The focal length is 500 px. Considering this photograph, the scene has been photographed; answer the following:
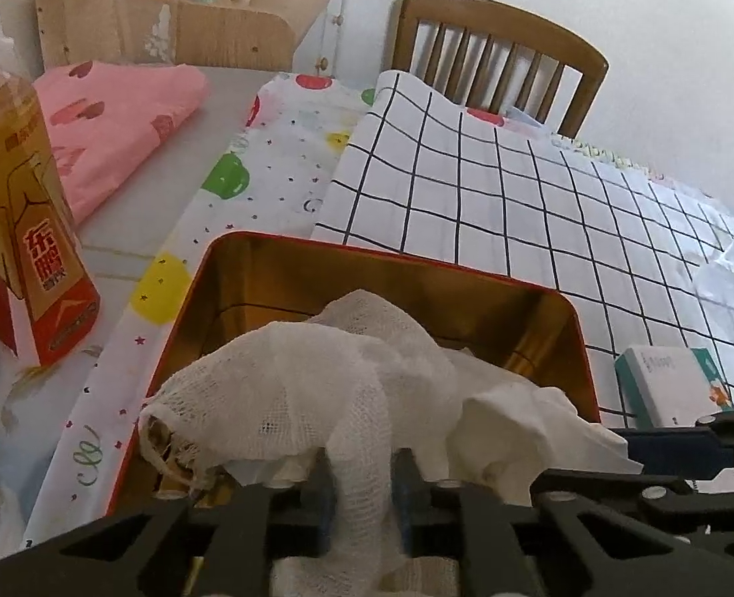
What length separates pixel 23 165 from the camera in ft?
0.550

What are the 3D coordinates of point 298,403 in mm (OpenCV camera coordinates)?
(-21, 32, 149)

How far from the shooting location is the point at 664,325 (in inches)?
13.45

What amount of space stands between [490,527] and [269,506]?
0.139 ft

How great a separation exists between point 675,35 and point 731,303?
37.37 inches

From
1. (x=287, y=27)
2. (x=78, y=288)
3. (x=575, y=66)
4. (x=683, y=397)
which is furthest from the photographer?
(x=575, y=66)

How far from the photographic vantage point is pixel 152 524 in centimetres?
7.8

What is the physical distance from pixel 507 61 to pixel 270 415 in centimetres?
107.5

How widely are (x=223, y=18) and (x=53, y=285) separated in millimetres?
412

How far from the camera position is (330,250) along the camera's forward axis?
0.239 metres

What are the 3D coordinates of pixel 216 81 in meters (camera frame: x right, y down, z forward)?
(-0.159, -0.235, 0.483)

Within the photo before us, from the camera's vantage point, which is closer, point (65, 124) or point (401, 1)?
point (65, 124)

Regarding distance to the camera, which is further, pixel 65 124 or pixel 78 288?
pixel 65 124

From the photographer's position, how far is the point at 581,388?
0.214 metres

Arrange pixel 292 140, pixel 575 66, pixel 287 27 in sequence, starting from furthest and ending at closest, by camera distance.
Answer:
pixel 575 66 → pixel 287 27 → pixel 292 140

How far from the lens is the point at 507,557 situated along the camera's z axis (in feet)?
0.222

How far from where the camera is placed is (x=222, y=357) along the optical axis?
0.520ft

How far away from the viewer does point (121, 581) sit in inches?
2.24

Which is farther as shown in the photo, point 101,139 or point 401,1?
point 401,1

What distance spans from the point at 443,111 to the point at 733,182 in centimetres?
125.8

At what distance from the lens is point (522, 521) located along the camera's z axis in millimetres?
82

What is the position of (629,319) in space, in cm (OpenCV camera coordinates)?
(19.6, 1.3, 33.7)

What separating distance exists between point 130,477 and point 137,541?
0.094 meters
